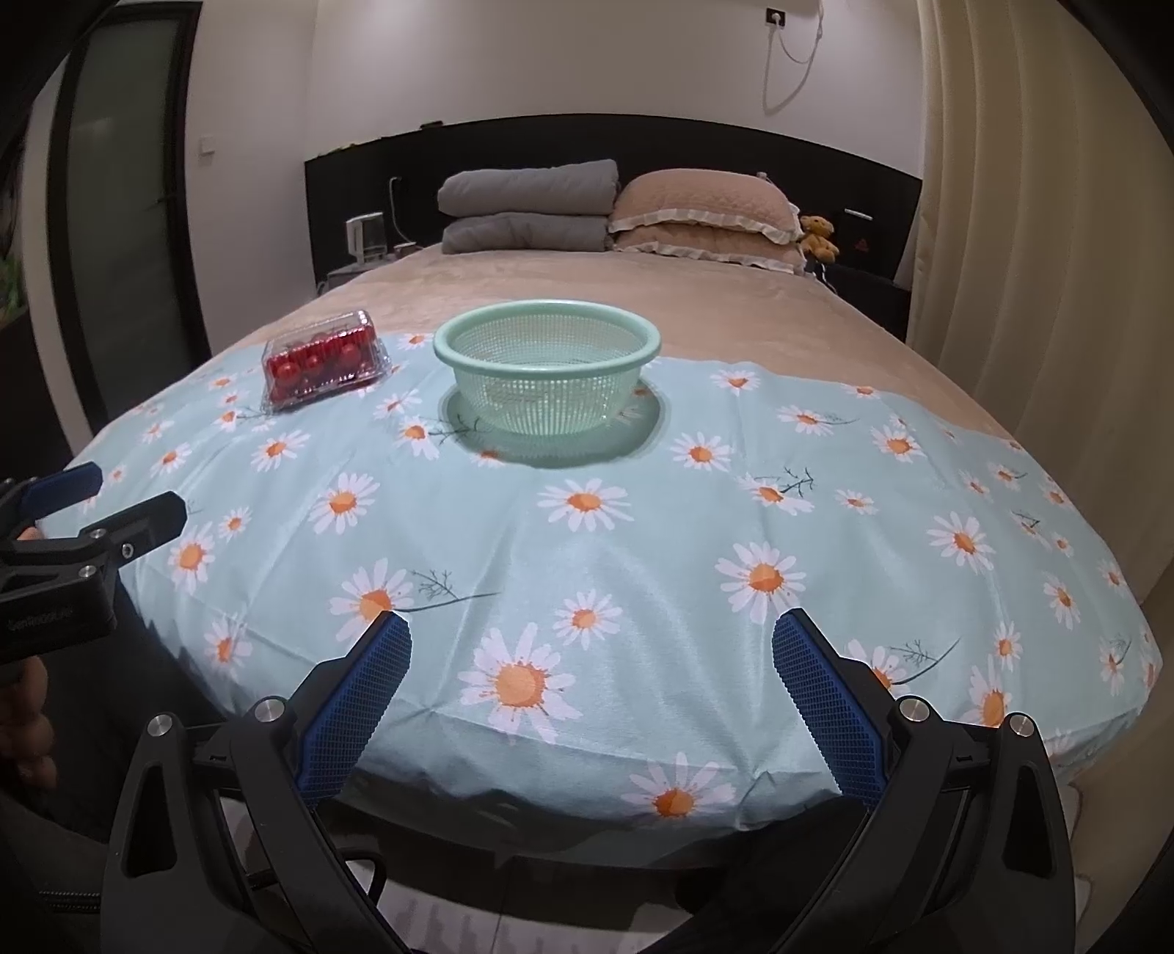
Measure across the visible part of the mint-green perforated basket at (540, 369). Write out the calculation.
True size ≈ 15.1 cm
Edge pixels: (451, 367), (641, 367)
Apparent size = 641 - 451 = 190 px
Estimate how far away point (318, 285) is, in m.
2.045
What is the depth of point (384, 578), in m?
0.264
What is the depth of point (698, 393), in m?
0.464
